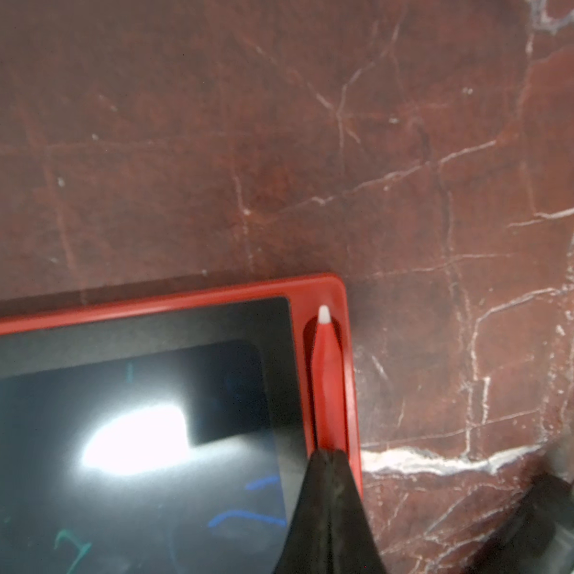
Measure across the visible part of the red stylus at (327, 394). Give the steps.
Physical size ~ 4.0 cm
Opposite edges: (324, 305), (330, 449)
Apparent size = sqrt((330 - 324)**2 + (449 - 305)**2) = 144 px
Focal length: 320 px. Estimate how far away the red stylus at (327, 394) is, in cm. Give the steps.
Distance = focal length * physical size / apparent size = 320 * 4.0 / 144 = 8.9 cm
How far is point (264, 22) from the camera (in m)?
0.069
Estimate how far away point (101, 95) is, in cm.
6.7
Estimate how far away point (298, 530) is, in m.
0.066
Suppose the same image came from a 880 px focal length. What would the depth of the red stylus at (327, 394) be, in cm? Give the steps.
Distance = focal length * physical size / apparent size = 880 * 4.0 / 144 = 24.4 cm
